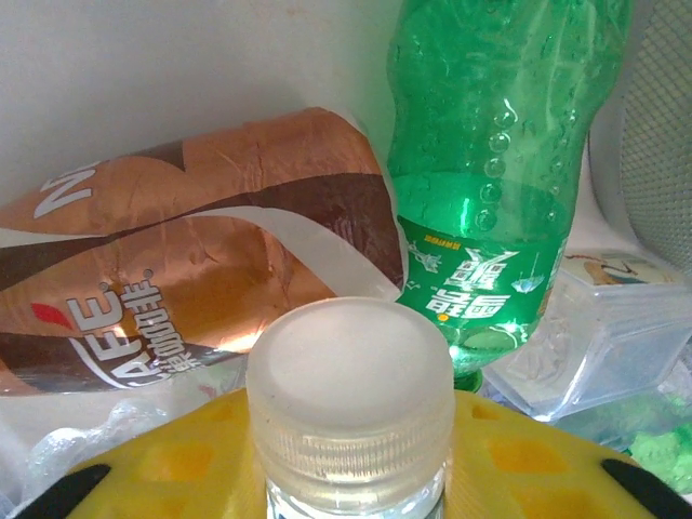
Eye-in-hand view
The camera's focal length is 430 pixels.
Of the point at (540, 17) and the point at (274, 97), is the latter farther from the camera? (yes/no)
Yes.

What depth would a depth sensor at the camera report for the point at (297, 341)? No need to be exact. Spell it out.
Seventy-nine millimetres.

the camera and the point at (670, 279) less than 100 millimetres apart? (yes/no)
No.

How far is the point at (297, 341) to the point at (540, 17)? No need to be exact. Spell it out.
Eighty-nine millimetres.

